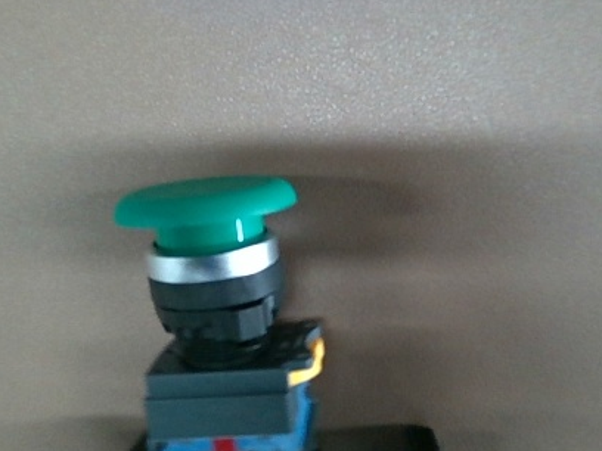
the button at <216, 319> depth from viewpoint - 4.8 in
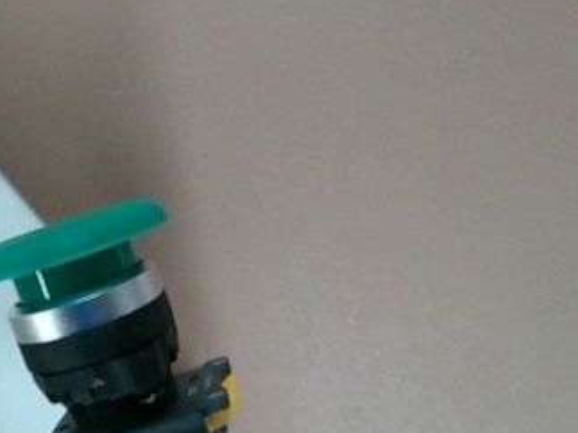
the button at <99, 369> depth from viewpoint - 4.8 in
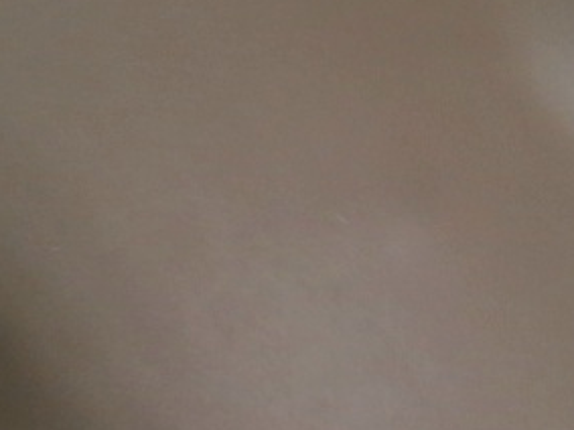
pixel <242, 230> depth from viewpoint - 18.3 in
